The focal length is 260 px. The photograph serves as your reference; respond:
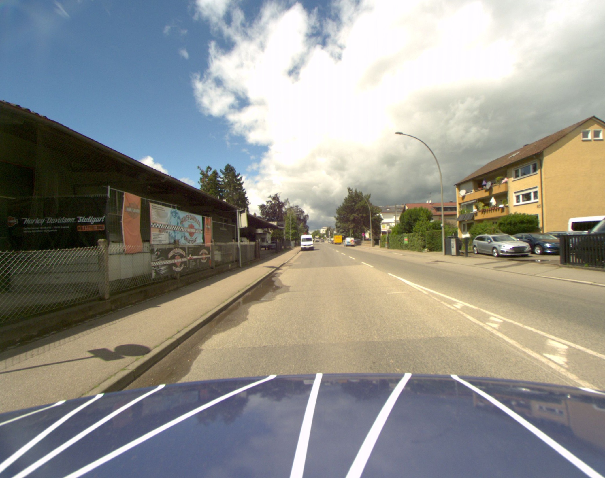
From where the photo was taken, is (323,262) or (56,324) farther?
(323,262)

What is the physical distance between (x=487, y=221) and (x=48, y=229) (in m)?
35.3

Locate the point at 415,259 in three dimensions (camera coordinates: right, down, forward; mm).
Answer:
(8785, 1571, 19587)

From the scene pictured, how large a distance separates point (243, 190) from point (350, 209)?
96.9 feet

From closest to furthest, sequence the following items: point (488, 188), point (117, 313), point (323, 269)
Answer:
point (117, 313) < point (323, 269) < point (488, 188)

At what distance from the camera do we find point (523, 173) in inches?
1045

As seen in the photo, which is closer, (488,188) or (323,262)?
(323,262)

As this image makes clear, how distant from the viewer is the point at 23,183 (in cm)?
976

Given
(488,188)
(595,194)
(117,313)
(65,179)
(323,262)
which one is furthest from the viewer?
(488,188)

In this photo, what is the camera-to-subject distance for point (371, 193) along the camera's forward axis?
56312 millimetres

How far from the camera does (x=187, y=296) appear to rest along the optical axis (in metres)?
8.14

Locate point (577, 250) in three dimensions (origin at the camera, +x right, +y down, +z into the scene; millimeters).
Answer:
(10992, 477, 9698)

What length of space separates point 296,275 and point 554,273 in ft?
35.6

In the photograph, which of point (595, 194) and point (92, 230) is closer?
point (92, 230)

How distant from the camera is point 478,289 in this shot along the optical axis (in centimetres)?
777

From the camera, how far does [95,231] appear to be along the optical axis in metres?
7.22

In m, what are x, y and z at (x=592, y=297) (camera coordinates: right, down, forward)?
(7.61, 1.53, 6.32)

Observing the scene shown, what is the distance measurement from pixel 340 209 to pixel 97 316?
54.4m

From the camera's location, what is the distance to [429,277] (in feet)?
34.6

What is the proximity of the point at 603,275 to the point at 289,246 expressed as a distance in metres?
40.7

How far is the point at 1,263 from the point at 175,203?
10893 millimetres

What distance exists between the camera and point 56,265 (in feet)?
23.8

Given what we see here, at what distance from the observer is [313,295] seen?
26.5 ft
